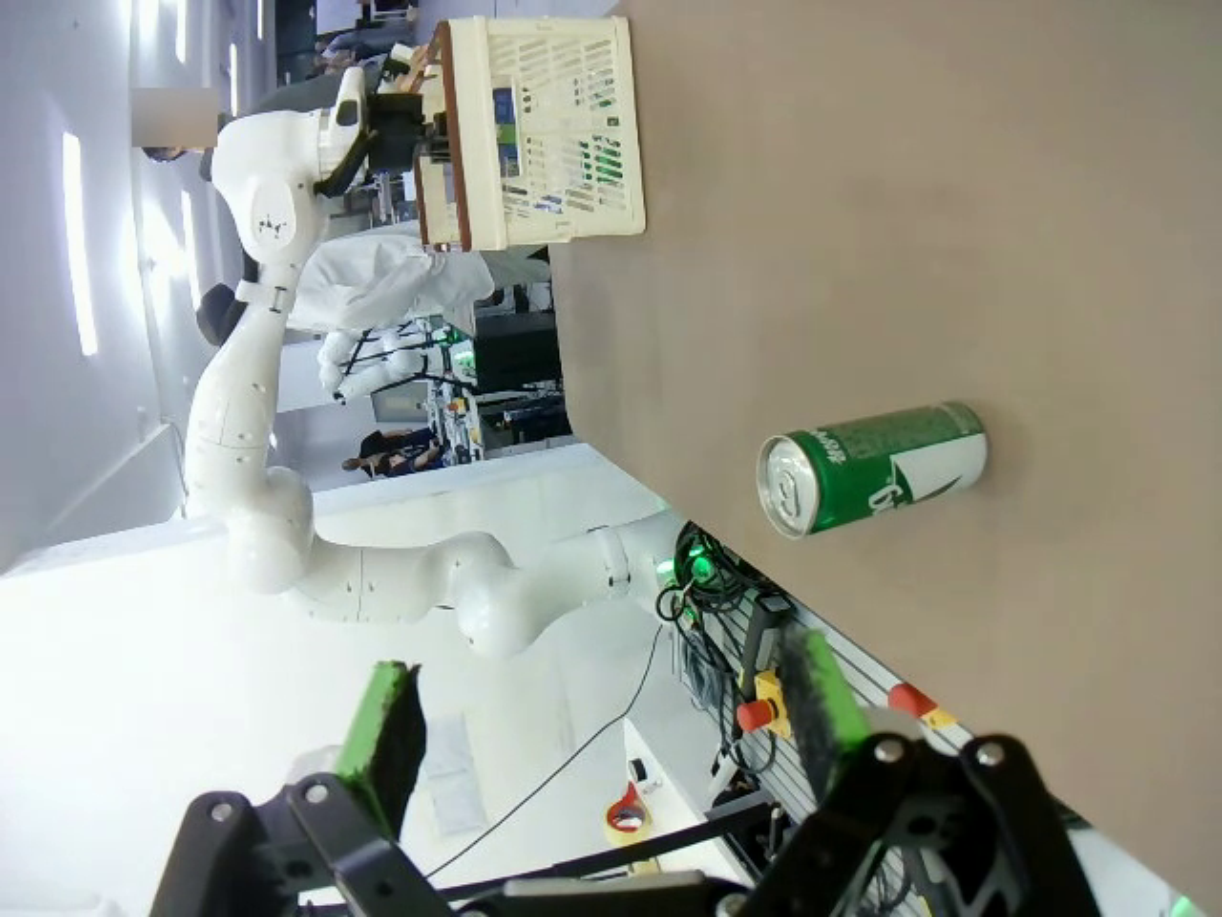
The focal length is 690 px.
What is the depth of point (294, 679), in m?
1.907
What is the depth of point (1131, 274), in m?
0.241
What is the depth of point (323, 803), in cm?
9.3
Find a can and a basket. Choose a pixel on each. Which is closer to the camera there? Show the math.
Can: at (833, 476), depth: about 31.3 cm
Basket: at (531, 163), depth: about 65.8 cm
Compare the depths: 31.3 < 65.8
Answer: can
